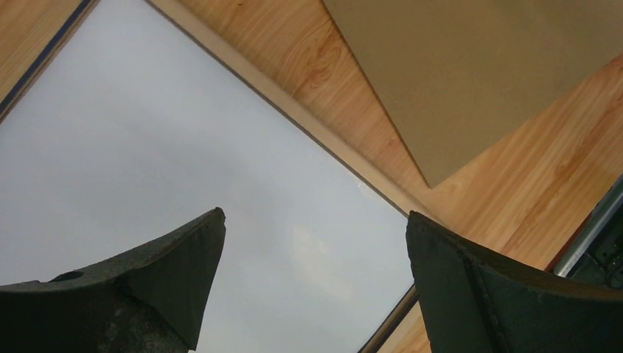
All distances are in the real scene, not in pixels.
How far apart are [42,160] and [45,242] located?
73 millimetres

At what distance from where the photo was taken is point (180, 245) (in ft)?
0.326

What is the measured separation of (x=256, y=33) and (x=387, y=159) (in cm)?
17.7

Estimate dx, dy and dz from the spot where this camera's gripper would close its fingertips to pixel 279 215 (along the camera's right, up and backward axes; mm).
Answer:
(-36, -19, -167)

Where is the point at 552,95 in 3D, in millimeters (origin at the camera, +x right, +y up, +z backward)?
(265, 94, -354)

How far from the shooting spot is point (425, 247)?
4.85 inches

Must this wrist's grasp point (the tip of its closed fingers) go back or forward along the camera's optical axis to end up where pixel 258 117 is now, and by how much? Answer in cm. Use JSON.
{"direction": "forward", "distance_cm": 14.9}

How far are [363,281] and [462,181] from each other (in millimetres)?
155

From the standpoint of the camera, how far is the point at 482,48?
33.0 centimetres

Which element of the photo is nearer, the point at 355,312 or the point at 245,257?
the point at 245,257

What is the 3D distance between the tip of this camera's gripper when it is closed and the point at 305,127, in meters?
0.159

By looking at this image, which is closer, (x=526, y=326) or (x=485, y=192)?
(x=526, y=326)

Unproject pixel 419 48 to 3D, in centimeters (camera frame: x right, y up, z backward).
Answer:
(10.2, 13.2, -31.8)

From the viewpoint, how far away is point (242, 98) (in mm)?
294

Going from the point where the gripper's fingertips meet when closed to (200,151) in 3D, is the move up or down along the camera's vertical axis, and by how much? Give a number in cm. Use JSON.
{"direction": "up", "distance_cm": 4.4}

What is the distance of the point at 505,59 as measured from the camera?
1.106 feet

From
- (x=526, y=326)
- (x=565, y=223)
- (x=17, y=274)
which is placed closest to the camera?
(x=526, y=326)

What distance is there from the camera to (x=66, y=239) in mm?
284

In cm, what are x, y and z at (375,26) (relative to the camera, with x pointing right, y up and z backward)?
(5.6, 14.8, -30.6)

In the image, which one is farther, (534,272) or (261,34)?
(261,34)

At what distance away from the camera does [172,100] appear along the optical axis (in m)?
0.283

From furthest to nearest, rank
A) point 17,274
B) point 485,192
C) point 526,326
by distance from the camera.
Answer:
point 485,192, point 17,274, point 526,326

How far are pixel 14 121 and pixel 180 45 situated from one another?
5.94 inches

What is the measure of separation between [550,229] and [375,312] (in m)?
0.238

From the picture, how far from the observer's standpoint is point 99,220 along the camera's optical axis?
0.287 m

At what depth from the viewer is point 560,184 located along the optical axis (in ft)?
1.234

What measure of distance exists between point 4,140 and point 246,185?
203 millimetres
